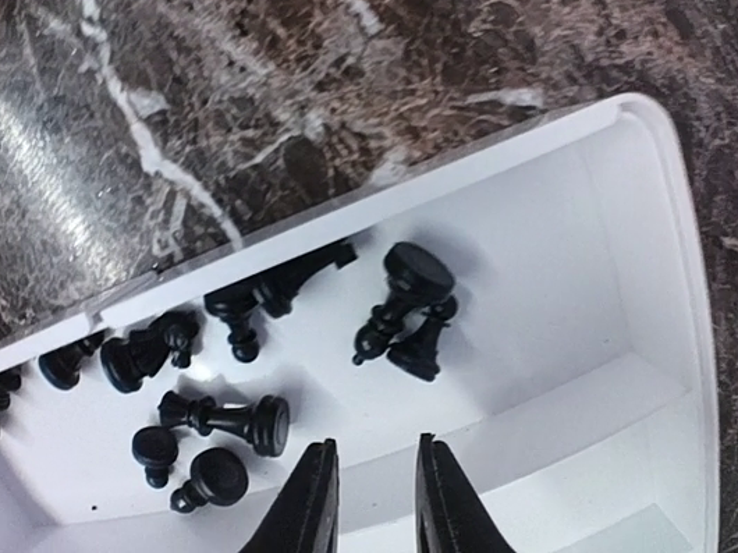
how far r the fingers from the white tray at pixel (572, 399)
Round it. -> It's 7 cm.
How far does the hand need to go straight ahead to be even with the black chessmen at pixel (219, 479)? Round it. -> Roughly 2 cm ahead of the tips.
Do I correct left or right to get aligned with the black chessmen at pixel (219, 479)? -> Confirmed: left.
